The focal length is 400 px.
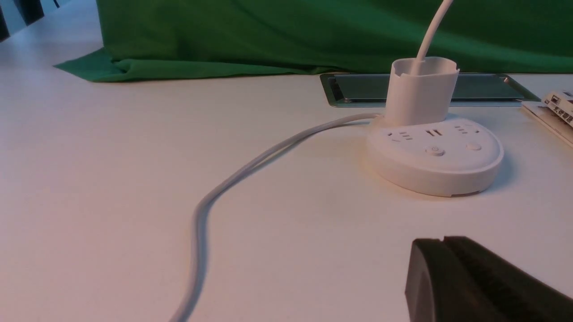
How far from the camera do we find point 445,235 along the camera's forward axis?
33.4 centimetres

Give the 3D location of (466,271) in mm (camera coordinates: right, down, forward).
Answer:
(42, 25, 97)

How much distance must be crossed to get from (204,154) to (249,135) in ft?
0.20

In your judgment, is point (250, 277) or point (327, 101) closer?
point (250, 277)

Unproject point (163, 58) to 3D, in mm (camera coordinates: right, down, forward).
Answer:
(-179, -154, 580)

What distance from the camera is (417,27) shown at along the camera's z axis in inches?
23.22

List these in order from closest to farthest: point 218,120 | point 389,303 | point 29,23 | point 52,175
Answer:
point 389,303 < point 52,175 < point 218,120 < point 29,23

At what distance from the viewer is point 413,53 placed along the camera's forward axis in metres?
0.60

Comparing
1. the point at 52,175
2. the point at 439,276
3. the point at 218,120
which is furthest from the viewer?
the point at 218,120

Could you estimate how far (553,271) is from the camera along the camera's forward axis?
0.30 m

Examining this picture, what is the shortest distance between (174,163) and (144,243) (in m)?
0.11

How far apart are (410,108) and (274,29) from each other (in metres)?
0.25

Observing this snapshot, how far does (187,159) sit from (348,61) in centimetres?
30.6

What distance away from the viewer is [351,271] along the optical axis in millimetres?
302

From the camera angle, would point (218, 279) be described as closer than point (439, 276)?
No

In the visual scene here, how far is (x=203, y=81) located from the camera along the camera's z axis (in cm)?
58.4

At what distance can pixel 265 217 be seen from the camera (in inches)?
13.71

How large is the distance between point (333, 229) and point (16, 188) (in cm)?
29.3

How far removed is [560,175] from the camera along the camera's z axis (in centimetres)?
40.6

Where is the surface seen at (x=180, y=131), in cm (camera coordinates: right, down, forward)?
(-12.4, -4.0, 46.6)

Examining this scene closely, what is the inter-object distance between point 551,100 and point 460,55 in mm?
153

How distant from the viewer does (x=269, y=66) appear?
60.3 cm

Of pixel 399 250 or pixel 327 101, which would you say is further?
pixel 327 101
